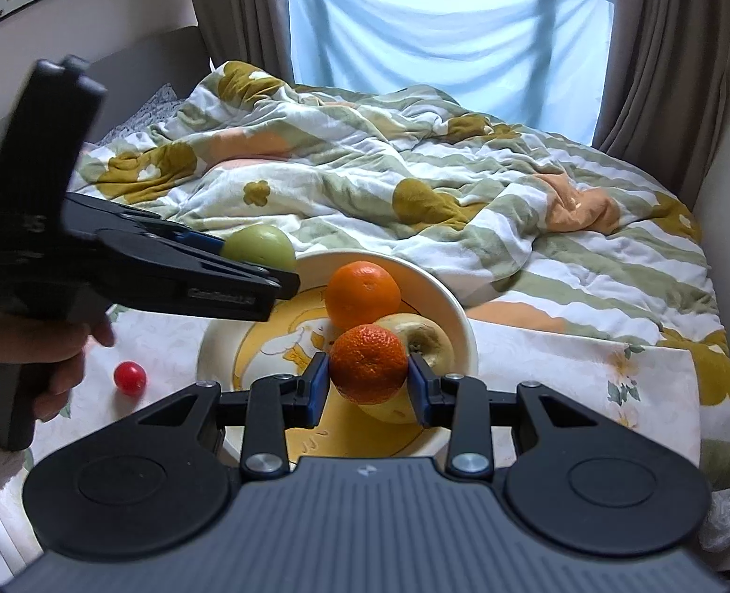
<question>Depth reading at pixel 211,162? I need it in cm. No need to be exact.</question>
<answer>approximately 84 cm</answer>
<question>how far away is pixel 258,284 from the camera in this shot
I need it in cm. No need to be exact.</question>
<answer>approximately 15 cm</answer>
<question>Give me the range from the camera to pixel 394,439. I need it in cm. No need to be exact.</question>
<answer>approximately 22 cm</answer>
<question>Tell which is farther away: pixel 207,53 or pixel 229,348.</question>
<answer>pixel 207,53</answer>
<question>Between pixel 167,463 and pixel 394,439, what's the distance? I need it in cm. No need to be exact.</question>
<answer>approximately 19 cm</answer>
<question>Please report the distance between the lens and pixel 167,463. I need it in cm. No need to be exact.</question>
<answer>approximately 5 cm</answer>
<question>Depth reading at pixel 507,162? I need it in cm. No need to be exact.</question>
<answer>approximately 78 cm</answer>
